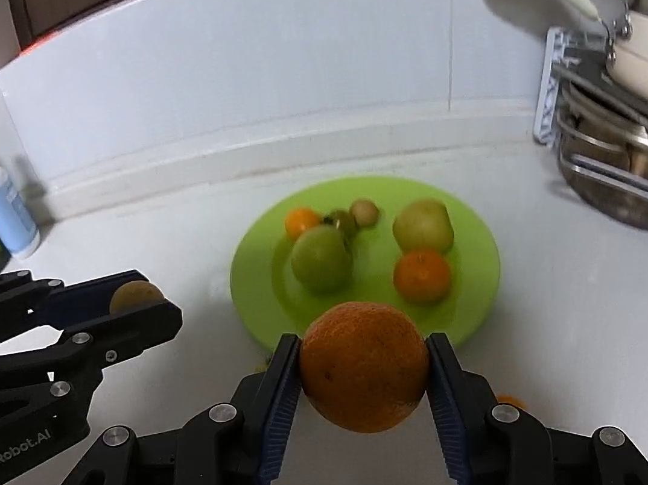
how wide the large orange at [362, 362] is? I'd put it at 4 cm.
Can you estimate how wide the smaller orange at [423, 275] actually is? 4 cm wide.
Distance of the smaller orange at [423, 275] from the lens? About 26 cm.
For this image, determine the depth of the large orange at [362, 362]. About 10 cm from the camera.
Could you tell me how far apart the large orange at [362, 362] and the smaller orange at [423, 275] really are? Straight line: 17 cm.
